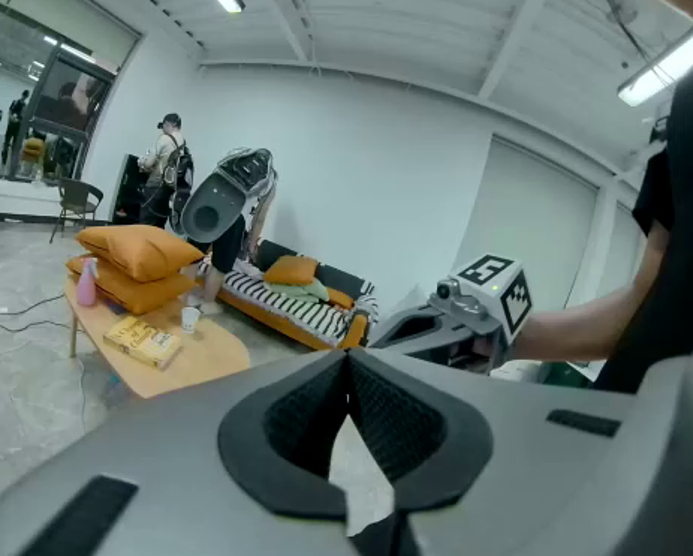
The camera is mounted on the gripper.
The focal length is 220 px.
Is the distance from the camera to point (300, 48) greater than the distance to point (313, 81)? (Y/N)

N

How far is point (410, 83) from where the picture was taken? [m] Round it. Reply in plain English.

Close to 1.7 m.

What's the distance from my viewpoint to point (439, 101)? [m] Round it. Reply in plain English.

Around 1.7 m.

How far is point (422, 263) from me, looking through this camera? [m] Round it. Reply in plain English.

It's 2.0 m away.

Give me the direct distance from point (313, 81) to point (300, 48). [m] Round it. Reply in plain English.

approx 0.4 m

